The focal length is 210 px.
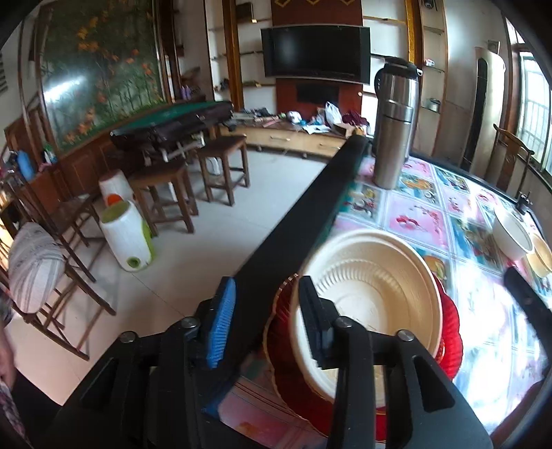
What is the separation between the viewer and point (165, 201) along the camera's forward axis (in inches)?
65.47

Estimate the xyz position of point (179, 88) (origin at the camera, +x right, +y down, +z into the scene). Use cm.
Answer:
(-130.7, -210.1, 255.2)

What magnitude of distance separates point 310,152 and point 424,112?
1.399m

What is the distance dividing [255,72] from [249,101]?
447 millimetres

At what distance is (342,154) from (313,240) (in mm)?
362

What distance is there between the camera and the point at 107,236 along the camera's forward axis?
1047 millimetres

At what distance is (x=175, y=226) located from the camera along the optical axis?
1.512 m

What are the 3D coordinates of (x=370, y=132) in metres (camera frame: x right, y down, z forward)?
(1.132, -1.010, 1.940)

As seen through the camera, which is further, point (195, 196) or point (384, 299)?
point (195, 196)

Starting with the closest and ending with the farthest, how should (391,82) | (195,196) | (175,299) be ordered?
(391,82) < (175,299) < (195,196)

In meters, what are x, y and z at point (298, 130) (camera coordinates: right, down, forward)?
(0.367, -1.045, 2.127)

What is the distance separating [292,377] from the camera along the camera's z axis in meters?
0.132

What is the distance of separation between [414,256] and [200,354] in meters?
0.183

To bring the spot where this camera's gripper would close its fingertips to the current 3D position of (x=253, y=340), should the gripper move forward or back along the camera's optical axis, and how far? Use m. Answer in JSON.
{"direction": "forward", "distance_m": 0.063}

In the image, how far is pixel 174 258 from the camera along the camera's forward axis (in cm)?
127.7

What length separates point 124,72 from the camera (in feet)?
5.665

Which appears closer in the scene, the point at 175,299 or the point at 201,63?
the point at 175,299

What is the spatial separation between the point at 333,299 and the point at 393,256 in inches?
2.66

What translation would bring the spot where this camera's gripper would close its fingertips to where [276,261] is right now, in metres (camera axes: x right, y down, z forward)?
(0.015, 0.010, 0.142)

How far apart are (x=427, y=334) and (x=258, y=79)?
2.959 m

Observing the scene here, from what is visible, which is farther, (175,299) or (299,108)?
(299,108)

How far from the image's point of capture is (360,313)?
0.545 feet

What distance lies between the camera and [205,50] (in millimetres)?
2183

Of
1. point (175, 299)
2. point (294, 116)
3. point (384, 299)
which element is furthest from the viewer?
point (294, 116)

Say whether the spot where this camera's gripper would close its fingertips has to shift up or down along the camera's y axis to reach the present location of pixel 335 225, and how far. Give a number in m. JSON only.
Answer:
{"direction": "up", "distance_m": 0.037}

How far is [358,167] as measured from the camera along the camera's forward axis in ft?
1.561

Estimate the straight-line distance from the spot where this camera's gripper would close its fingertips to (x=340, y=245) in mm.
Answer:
68
